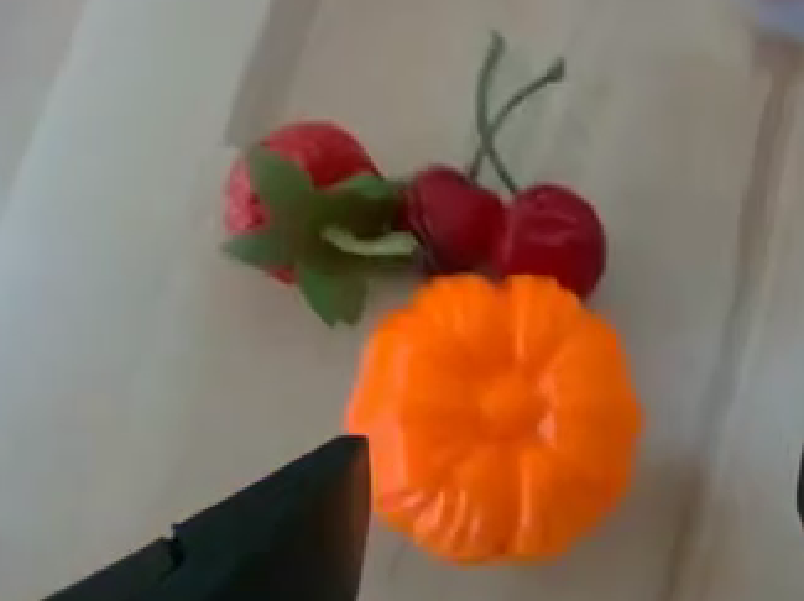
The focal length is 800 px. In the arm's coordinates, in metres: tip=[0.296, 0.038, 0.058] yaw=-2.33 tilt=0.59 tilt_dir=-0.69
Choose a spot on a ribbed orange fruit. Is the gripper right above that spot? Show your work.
Ribbed orange fruit: at (496, 421)
Where the gripper would land: (583, 480)
Error right in the picture ≈ -0.015 m
Error up in the picture ≈ 0.010 m
Picture right, in the arm's axes = (cos(yaw), sin(yaw)) = (cos(-2.33), sin(-2.33)) = (-0.688, -0.725)
Picture up, in the arm's axes = (-sin(yaw), cos(yaw)) = (0.725, -0.688)
Move = error right × picture right + error up × picture up = -0.015 × (-0.688, -0.725) + 0.010 × (0.725, -0.688) = (0.018, 0.004) m
Goal = tip + move = (0.296, 0.038) + (0.018, 0.004) = (0.314, 0.042) m
Length of the move = √(0.018² + 0.004²) = 0.018 m
Lined up (within 0.02 m)? 0.018 < 0.02, so yes
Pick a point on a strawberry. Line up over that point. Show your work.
Strawberry: at (298, 186)
Where the gripper would land: (583, 480)
Error right in the picture ≈ -0.050 m
Error up in the picture ≈ 0.052 m
Picture right, in the arm's axes = (cos(yaw), sin(yaw)) = (cos(-2.33), sin(-2.33)) = (-0.688, -0.725)
Picture up, in the arm's axes = (-sin(yaw), cos(yaw)) = (0.725, -0.688)
Move = error right × picture right + error up × picture up = -0.050 × (-0.688, -0.725) + 0.052 × (0.725, -0.688) = (0.072, 0.000) m
Goal = tip + move = (0.296, 0.038) + (0.072, 0.000) = (0.368, 0.038) m
Length of the move = √(0.072² + 0.000²) = 0.072 m
Already lined up (within 0.02 m)? 0.072 ≥ 0.02, so no
